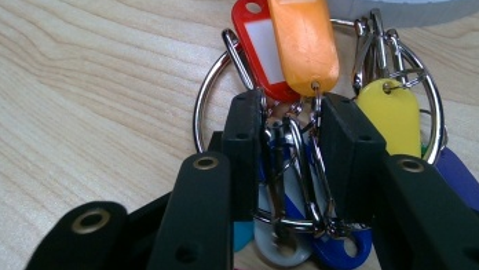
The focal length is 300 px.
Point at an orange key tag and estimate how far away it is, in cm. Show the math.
Position in the image: (297, 7)
Edge pixels: (275, 38), (331, 26)
Apparent span = √((331 − 275)² + (38 − 26)²) = 57 px
True span ≈ 1.9 cm
Depth = focal length × true span / apparent span = 300 × 1.9 / 57 = 10.0 cm
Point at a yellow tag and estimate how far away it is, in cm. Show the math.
Position in the image: (391, 109)
Edge pixels: (374, 82), (420, 153)
Apparent span = √((420 − 374)² + (153 − 82)²) = 85 px
True span ≈ 2.5 cm
Depth = focal length × true span / apparent span = 300 × 2.5 / 85 = 8.8 cm
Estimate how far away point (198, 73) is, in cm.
12.5
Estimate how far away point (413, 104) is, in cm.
9.0
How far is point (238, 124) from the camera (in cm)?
7.8
